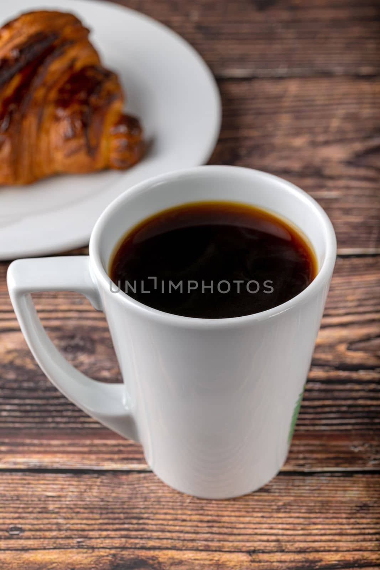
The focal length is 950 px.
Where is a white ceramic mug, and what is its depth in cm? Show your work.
Location: (185, 359)
Opposite edges: (144, 182), (235, 494)
Span in pixels = √((235 - 144)² + (494 - 182)²) = 325 px
True span ≈ 11.9 cm
Depth = focal length × true span / span in pixels = 950 × 11.9 / 325 = 34.8 cm
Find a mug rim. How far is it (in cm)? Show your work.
Location: (198, 320)
Opposite edges: (89, 248), (335, 252)
Span in pixels = √((335 - 89)² + (252 - 248)²) = 246 px
True span ≈ 8.5 cm
Depth = focal length × true span / span in pixels = 950 × 8.5 / 246 = 32.8 cm
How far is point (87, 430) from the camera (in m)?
0.421
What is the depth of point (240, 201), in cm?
36.7
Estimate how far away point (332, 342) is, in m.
0.451
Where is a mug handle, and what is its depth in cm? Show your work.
Location: (44, 348)
Opposite edges: (31, 259), (135, 440)
Span in pixels = √((135 - 31)² + (440 - 259)²) = 209 px
True span ≈ 7.9 cm
Depth = focal length × true span / span in pixels = 950 × 7.9 / 209 = 35.9 cm
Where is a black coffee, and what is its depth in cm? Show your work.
Location: (213, 262)
Opposite edges: (111, 262), (314, 260)
Span in pixels = √((314 - 111)² + (262 - 260)²) = 203 px
True span ≈ 7.6 cm
Depth = focal length × true span / span in pixels = 950 × 7.6 / 203 = 35.6 cm
